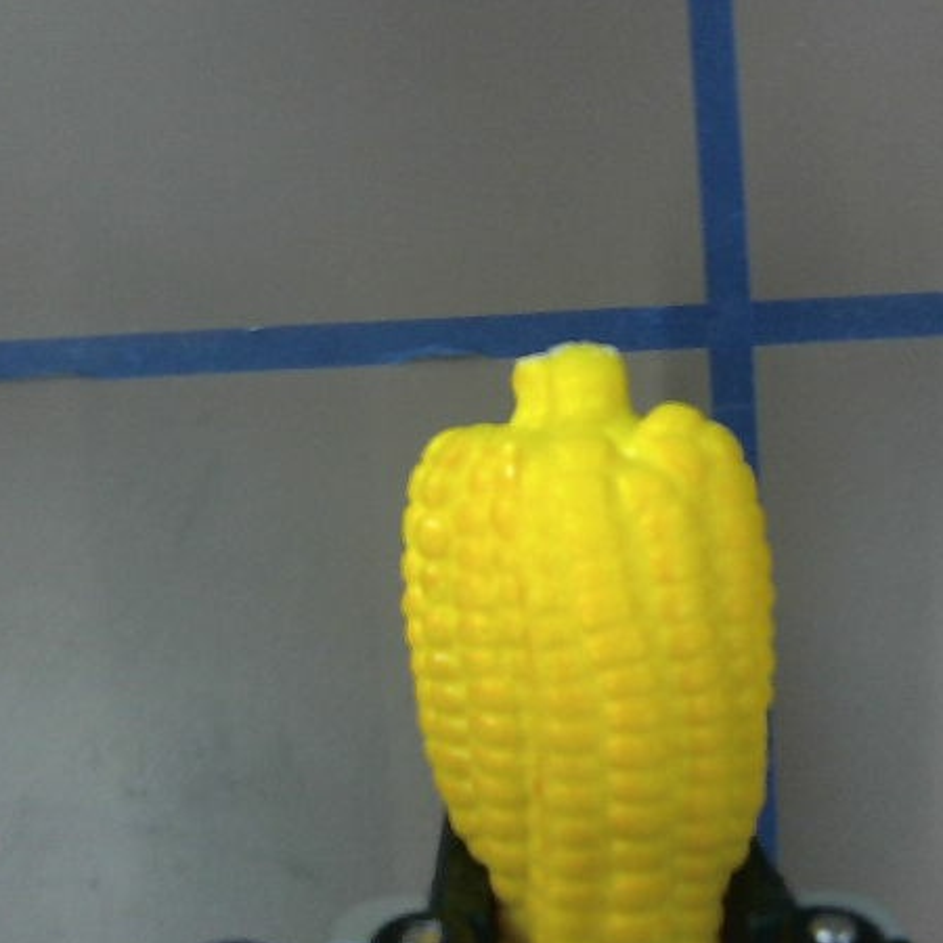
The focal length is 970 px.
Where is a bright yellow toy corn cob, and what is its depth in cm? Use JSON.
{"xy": [587, 581], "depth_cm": 11.9}
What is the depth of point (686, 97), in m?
0.21
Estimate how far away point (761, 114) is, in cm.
21.4
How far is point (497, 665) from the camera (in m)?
0.12
